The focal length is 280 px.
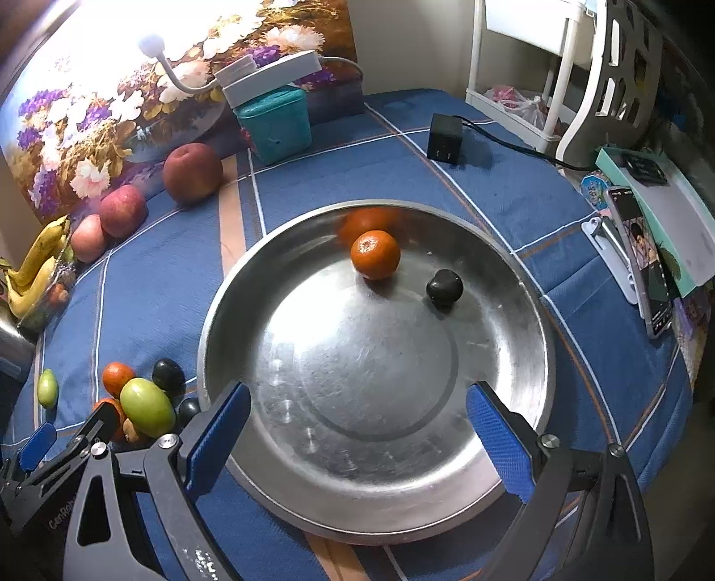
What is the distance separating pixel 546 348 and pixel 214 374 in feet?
0.71

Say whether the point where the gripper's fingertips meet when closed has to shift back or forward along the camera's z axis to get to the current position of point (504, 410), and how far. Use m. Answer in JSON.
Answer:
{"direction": "back", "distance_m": 0.047}

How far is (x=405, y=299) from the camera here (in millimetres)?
205

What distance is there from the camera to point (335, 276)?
218 mm

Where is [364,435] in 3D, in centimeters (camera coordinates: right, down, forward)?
(0.6, 8.3, 16.4)

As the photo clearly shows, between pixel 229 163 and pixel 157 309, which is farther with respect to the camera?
pixel 229 163

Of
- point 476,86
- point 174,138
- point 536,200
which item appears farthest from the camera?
point 476,86

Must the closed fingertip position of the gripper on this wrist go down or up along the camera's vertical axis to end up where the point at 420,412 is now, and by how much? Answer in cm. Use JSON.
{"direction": "down", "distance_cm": 3.3}

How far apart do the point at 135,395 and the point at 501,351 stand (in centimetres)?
27.0

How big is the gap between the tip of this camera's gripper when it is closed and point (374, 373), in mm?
55

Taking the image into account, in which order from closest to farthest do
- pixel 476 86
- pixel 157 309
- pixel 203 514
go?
pixel 203 514, pixel 157 309, pixel 476 86

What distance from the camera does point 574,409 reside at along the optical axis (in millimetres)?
151

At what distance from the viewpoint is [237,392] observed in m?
0.10

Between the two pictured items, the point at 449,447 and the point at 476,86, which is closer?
the point at 449,447

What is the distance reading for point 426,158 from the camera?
283mm

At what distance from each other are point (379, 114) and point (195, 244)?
32.3 cm

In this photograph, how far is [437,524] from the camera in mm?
107

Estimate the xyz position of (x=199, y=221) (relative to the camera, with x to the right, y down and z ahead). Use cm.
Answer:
(-17.8, -9.8, 26.4)

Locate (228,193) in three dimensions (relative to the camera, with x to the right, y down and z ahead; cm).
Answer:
(-15.2, -13.5, 28.0)

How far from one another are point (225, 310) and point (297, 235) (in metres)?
0.08

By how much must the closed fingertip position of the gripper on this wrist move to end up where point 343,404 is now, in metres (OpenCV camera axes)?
(-0.010, 0.028, 0.045)

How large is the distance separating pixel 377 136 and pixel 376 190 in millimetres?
120

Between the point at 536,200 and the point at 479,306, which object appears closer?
the point at 479,306

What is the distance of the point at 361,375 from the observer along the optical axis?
0.600ft

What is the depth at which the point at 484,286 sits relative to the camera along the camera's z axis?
19.2cm

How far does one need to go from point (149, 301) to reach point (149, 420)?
0.13 metres

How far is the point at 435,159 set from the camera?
0.28 m
